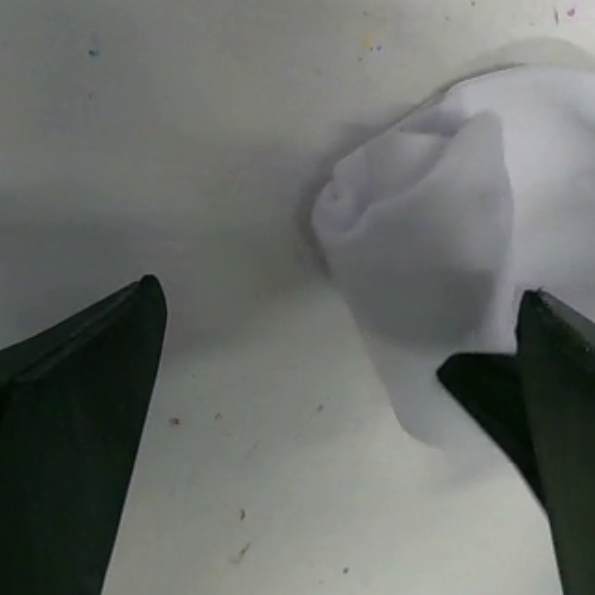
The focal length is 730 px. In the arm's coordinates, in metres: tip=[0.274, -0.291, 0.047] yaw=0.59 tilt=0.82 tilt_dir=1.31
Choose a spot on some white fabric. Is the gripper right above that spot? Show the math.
White fabric: at (529, 178)
Spot straight below the gripper: (250, 245)
Offset right in the image ~ 0.093 m
Offset up in the image ~ 0.000 m
Image right, in the arm's axes = (cos(yaw), sin(yaw)) = (cos(0.59), sin(0.59)) = (0.831, 0.556)
Image up, in the arm's axes = (-sin(yaw), cos(yaw)) = (-0.556, 0.831)
Move = offset right * image right + offset up * image up = 0.093 * (0.831, 0.556) + 0.000 * (-0.556, 0.831) = (0.077, 0.052) m
Goal = tip + move = (0.274, -0.291) + (0.077, 0.052) = (0.351, -0.239) m
Distance to move = sqrt(0.077**2 + 0.052**2) = 0.093 m
Lined up (within 0.02 m)? 0.093 >= 0.02, so no
